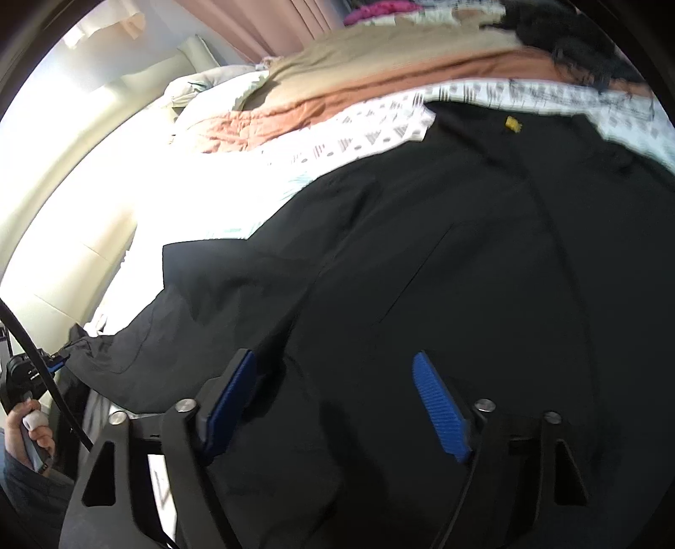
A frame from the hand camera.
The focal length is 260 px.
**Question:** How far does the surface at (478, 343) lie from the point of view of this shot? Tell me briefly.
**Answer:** Estimated at 144mm.

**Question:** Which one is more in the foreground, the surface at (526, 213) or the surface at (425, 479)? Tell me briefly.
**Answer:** The surface at (425, 479) is closer.

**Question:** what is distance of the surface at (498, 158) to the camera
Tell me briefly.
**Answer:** I'd estimate 222mm.

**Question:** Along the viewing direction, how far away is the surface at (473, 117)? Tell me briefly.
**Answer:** It's 264mm away.

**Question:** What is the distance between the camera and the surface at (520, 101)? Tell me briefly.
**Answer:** 283mm, roughly.

